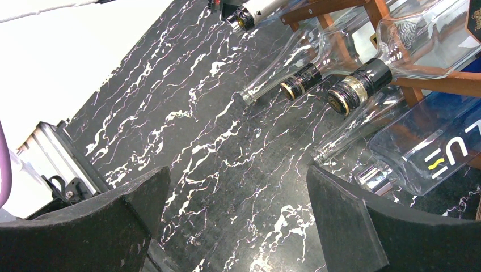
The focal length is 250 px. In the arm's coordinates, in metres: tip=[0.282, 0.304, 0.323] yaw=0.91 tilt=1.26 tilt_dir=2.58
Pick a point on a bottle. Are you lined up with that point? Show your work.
Bottle: at (428, 144)
Going straight down, the gripper lands at: (288, 211)
Gap right in the picture ≈ 0.157 m
Gap up in the picture ≈ 0.044 m
Picture right, in the arm's axes = (cos(yaw), sin(yaw)) = (cos(0.91), sin(0.91)) = (0.614, 0.790)
Picture up, in the arm's axes = (-sin(yaw), cos(yaw)) = (-0.790, 0.614)
Move = gap right · picture right + gap up · picture up = 0.157 · (0.614, 0.790) + 0.044 · (-0.790, 0.614) = (0.062, 0.151) m
Goal = tip + move = (0.282, 0.304) + (0.062, 0.151) = (0.344, 0.455) m
Length of the move = √(0.062² + 0.151²) = 0.163 m
Lined up (within 0.02 m)? 0.163 ≥ 0.02, so no
